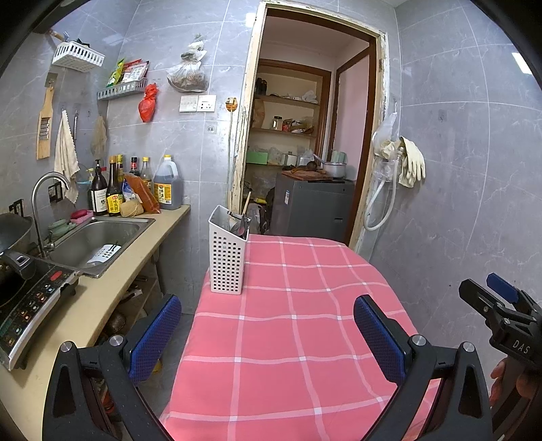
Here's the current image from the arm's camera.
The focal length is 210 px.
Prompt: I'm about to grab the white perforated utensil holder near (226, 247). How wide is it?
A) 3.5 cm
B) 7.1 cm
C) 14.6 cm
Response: B)

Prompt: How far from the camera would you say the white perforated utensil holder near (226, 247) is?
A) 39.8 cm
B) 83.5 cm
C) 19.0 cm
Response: A)

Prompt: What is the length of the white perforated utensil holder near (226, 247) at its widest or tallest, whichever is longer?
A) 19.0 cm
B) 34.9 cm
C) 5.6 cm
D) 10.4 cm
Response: A)

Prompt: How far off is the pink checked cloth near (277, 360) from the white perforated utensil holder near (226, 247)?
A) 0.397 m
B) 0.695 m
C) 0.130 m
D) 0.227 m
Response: D)

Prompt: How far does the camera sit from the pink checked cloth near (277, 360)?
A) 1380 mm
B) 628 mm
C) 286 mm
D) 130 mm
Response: C)

